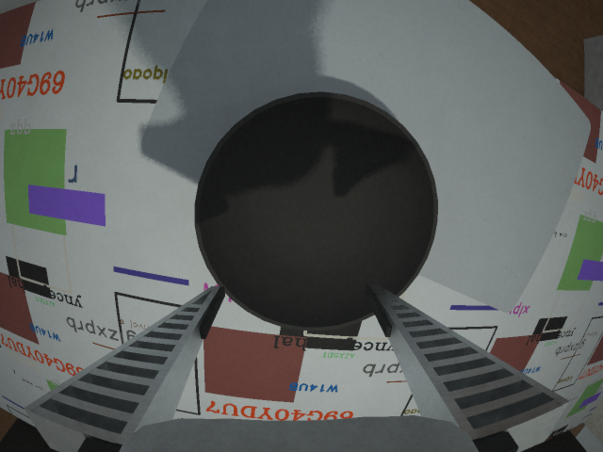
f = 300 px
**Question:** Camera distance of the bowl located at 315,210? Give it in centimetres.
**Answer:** Maybe 22 centimetres.

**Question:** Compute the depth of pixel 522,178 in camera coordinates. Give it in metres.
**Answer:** It's about 0.23 metres away.

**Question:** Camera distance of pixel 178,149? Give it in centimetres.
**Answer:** 21 centimetres.

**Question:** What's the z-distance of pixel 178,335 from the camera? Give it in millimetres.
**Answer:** 89 millimetres or so.

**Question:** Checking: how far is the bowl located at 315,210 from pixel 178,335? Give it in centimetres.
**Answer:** Around 15 centimetres, point to point.

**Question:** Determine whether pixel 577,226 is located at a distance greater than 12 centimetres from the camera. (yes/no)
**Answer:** Yes

